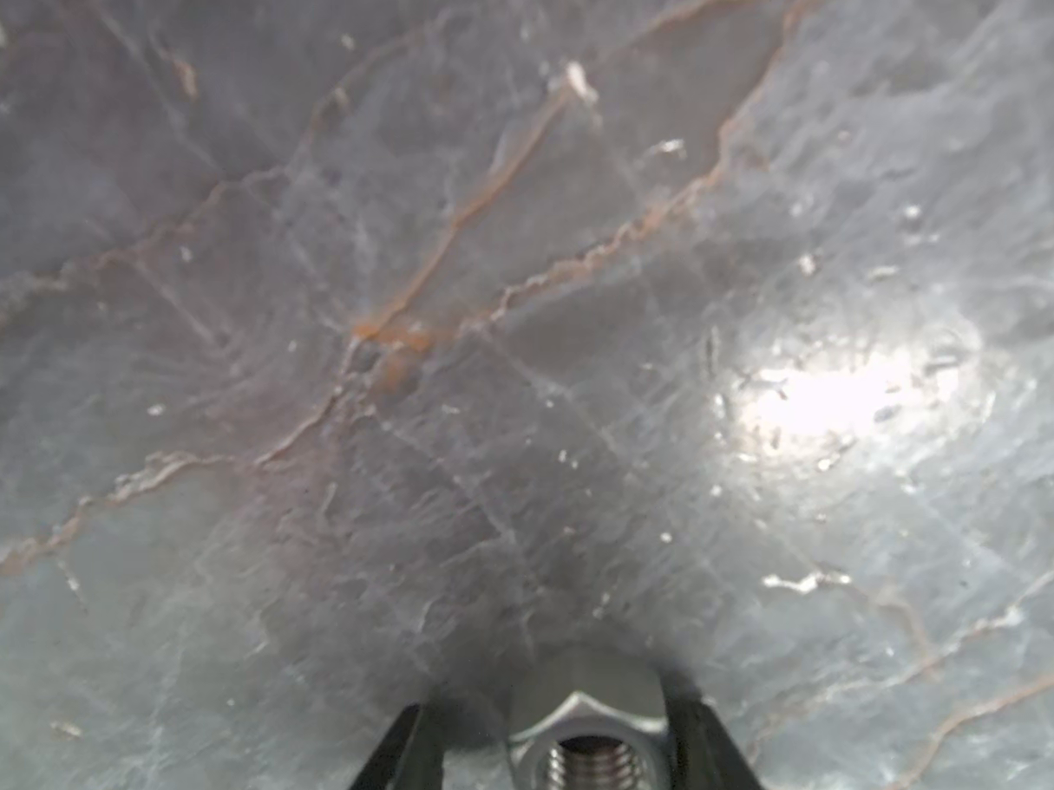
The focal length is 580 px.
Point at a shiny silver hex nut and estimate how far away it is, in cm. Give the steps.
Location: (618, 784)
Edge pixels: (507, 746), (669, 739)
Apparent span = √((669 - 507)² + (746 - 739)²) = 162 px
True span ≈ 2.3 cm
Distance from the camera = focal length · true span / apparent span = 580 · 2.3 / 162 = 8.2 cm
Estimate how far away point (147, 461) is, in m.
0.084
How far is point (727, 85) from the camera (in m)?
0.066
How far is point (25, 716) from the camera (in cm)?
10.1
